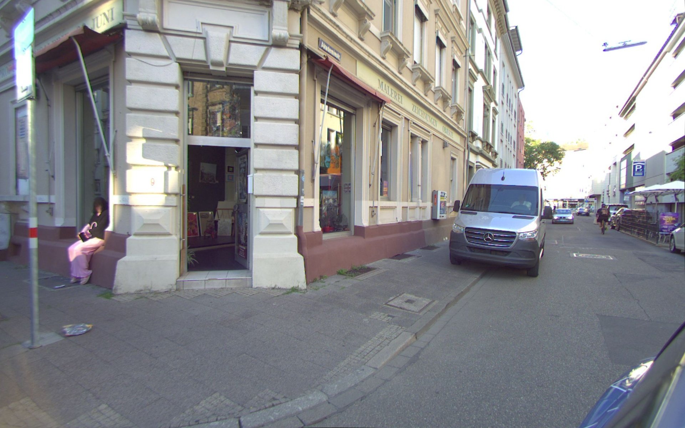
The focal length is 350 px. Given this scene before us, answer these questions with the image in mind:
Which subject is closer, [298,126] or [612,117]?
[298,126]

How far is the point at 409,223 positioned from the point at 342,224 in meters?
3.07

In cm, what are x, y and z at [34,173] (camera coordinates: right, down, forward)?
(-660, -77, 769)

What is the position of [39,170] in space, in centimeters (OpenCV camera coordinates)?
(-637, -82, 757)

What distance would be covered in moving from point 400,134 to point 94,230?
7.74 metres

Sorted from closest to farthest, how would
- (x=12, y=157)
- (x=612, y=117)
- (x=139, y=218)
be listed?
1. (x=139, y=218)
2. (x=12, y=157)
3. (x=612, y=117)

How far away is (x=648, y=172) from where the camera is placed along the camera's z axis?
36.1 meters

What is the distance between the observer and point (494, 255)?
25.5ft

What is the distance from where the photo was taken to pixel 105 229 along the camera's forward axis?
238 inches

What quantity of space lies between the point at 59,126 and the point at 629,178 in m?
59.4

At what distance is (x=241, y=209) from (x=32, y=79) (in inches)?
152

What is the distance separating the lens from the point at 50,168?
7228mm

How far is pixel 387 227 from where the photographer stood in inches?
373

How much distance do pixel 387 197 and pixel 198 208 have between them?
230 inches

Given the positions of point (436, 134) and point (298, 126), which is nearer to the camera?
point (298, 126)

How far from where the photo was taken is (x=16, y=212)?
8.33 m

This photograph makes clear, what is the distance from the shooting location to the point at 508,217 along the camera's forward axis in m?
8.11

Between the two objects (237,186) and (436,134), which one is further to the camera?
(436,134)

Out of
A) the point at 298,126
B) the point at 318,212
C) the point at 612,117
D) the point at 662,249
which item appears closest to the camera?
the point at 298,126

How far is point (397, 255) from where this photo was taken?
9.55m

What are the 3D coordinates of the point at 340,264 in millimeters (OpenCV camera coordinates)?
(57, 1066, 7170)

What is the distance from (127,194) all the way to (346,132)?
197 inches

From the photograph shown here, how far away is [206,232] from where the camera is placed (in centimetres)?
1112
